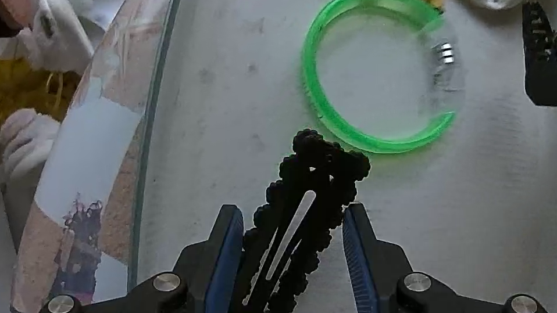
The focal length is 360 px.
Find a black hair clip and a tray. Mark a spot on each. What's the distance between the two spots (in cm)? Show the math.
Black hair clip: pixel (267, 284), depth ~ 12.0 cm
Tray: pixel (484, 208), depth ~ 16.1 cm
Offset in the image plane ~ 10.8 cm
Depth offset = 16.1 - 12.0 = 4.1 cm
Straight-line distance = sqrt(offset in the image plane**2 + depth offset**2) = sqrt(10.8**2 + 4.1**2) = 11.6 cm
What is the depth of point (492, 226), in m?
0.16
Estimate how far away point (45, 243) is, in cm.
14.1
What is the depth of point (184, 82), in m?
0.15
